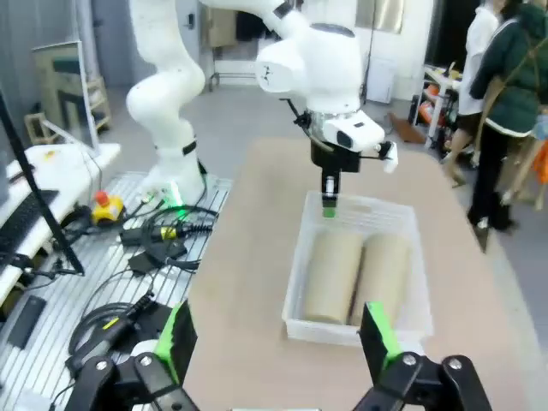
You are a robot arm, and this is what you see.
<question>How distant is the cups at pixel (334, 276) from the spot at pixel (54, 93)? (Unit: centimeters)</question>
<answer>roughly 111.9 centimeters</answer>
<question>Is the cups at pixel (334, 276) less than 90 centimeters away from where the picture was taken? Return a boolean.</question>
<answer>true</answer>
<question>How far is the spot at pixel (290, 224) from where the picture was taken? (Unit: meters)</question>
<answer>roughly 0.642 meters</answer>
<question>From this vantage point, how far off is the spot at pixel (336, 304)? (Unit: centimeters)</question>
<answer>roughly 41.7 centimeters</answer>
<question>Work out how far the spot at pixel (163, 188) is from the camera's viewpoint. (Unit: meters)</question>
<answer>roughly 0.841 meters</answer>
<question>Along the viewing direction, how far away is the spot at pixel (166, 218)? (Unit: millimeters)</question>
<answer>roughly 820 millimeters</answer>
